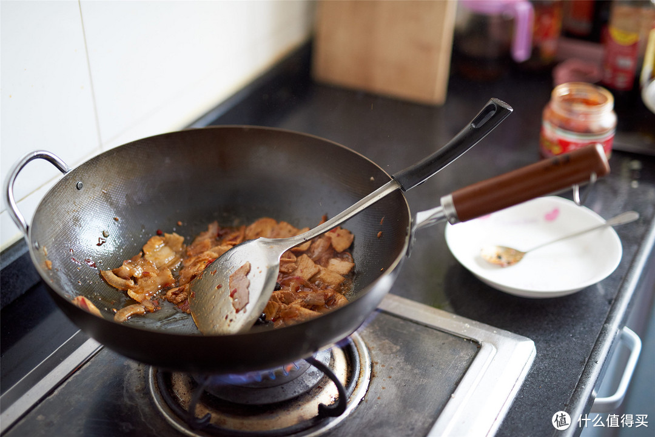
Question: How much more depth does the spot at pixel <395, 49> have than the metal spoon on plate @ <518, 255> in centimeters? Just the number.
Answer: 23.6

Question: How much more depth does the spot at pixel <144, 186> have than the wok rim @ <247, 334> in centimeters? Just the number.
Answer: 21.6

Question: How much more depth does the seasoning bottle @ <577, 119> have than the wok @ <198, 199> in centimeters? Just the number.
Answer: 13.5

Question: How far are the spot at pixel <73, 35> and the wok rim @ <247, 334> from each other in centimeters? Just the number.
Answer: 35.8

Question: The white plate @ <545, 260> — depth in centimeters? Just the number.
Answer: 92.3

